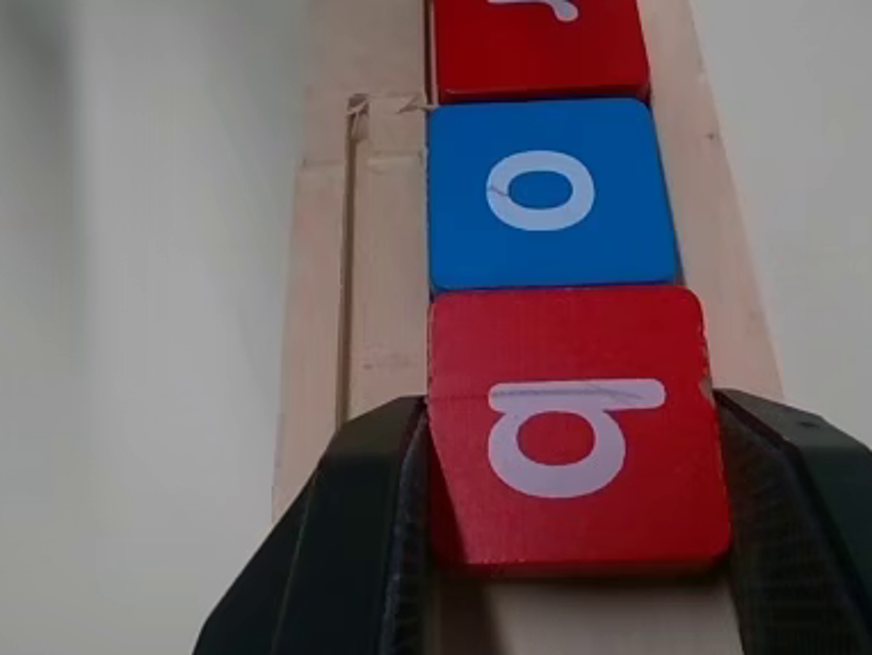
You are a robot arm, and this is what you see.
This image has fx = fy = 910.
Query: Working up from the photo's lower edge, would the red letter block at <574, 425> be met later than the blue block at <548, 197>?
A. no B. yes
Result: A
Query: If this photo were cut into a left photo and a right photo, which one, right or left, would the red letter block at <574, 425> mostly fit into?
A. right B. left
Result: A
